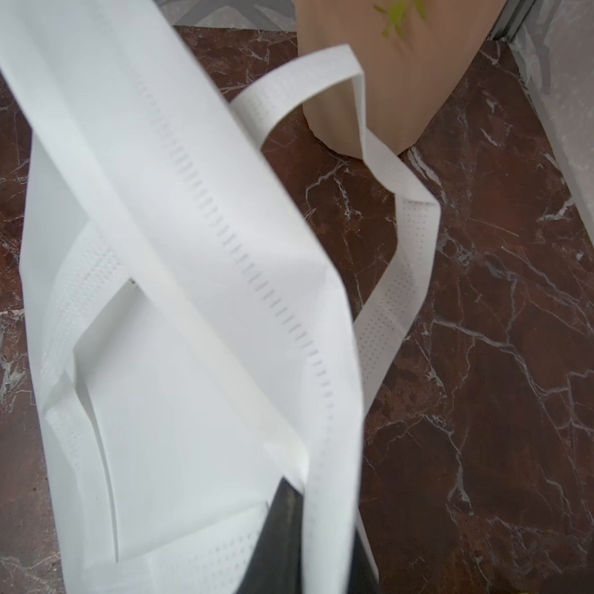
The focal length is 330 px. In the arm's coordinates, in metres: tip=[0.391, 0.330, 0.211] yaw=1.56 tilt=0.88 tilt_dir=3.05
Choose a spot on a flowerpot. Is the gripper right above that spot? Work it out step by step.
Flowerpot: pixel (415, 65)
Where the gripper would land: (309, 490)
Gap right in the image ≈ 0.093 m
Gap up in the image ≈ 0.288 m
Image right, in the arm's axes = (cos(yaw), sin(yaw)) = (cos(1.56), sin(1.56)) = (0.011, 1.000)
Image up, in the arm's axes = (-sin(yaw), cos(yaw)) = (-1.000, 0.011)
Move = gap right × image right + gap up × image up = 0.093 × (0.011, 1.000) + 0.288 × (-1.000, 0.011) = (-0.287, 0.096) m
Target = tip + move = (0.391, 0.330) + (-0.287, 0.096) = (0.104, 0.426) m
Distance to move = √((-0.287)² + 0.096²) = 0.303 m
Lined up (within 0.02 m)? 0.303 ≥ 0.02, so no
